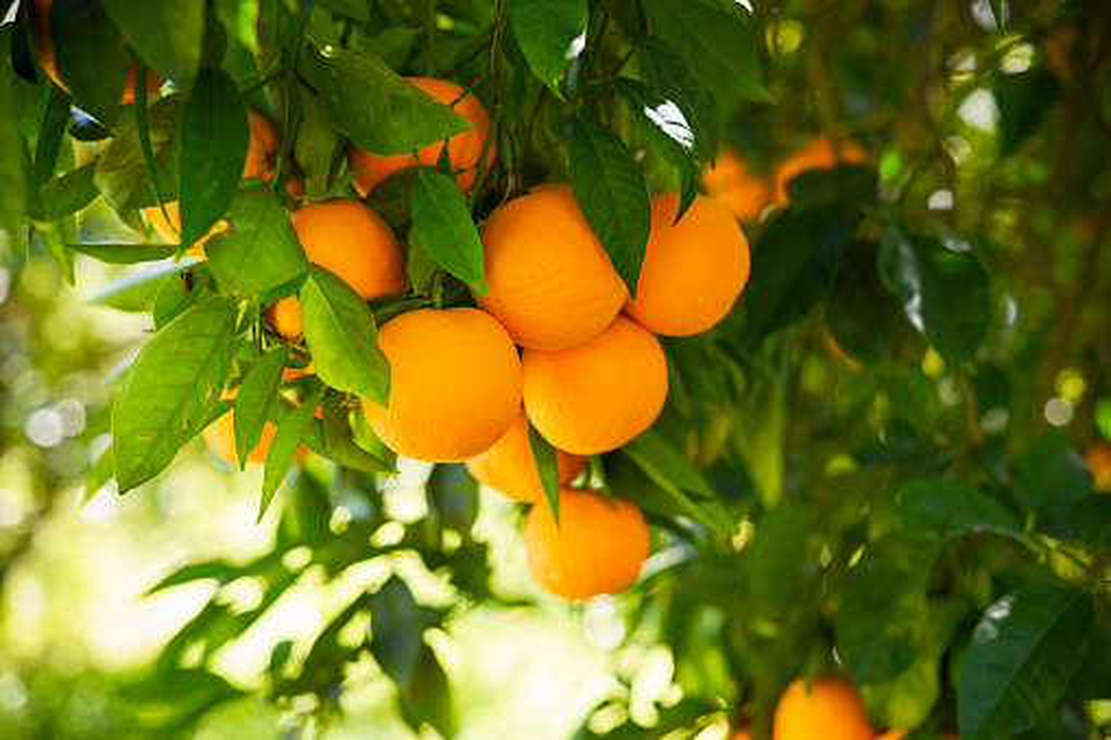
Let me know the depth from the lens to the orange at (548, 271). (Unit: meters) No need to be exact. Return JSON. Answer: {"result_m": 0.74}
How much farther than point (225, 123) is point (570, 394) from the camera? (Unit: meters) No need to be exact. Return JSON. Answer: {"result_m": 0.12}
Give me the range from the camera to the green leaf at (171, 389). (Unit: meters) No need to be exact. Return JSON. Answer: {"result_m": 0.69}
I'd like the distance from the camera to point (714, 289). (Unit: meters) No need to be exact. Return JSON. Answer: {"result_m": 0.79}
